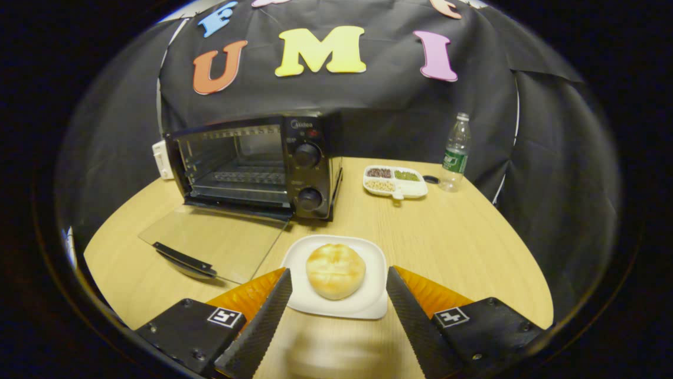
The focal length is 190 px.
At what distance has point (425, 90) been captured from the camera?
58.5 cm

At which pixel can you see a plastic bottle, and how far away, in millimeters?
[455, 151], 396 millimeters

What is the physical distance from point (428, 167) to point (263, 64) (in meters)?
0.800

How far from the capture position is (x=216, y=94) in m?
0.603

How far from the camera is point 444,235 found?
0.998 ft

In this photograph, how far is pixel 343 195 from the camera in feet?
1.469

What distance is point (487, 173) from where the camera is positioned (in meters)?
0.715

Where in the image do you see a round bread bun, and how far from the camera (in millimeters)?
(335, 270), 198 millimeters

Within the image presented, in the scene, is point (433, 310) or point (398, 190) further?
point (398, 190)

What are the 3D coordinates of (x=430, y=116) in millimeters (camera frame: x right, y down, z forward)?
(374, -339, 635)

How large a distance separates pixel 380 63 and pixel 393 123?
291 millimetres

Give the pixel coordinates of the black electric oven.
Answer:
[258, 163]

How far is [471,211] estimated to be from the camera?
366mm

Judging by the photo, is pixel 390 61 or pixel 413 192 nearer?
pixel 413 192

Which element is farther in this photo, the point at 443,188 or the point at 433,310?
the point at 443,188

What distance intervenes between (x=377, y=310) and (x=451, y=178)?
16.25 inches

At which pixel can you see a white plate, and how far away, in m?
(371, 299), 0.198 m

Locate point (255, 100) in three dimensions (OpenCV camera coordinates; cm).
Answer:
(-32.8, -42.0, 63.9)

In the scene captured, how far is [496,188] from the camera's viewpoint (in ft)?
2.456

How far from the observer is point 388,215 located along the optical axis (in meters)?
0.369

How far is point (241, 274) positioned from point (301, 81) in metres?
0.728

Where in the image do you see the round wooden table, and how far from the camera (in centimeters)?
(458, 246), 27.5 centimeters
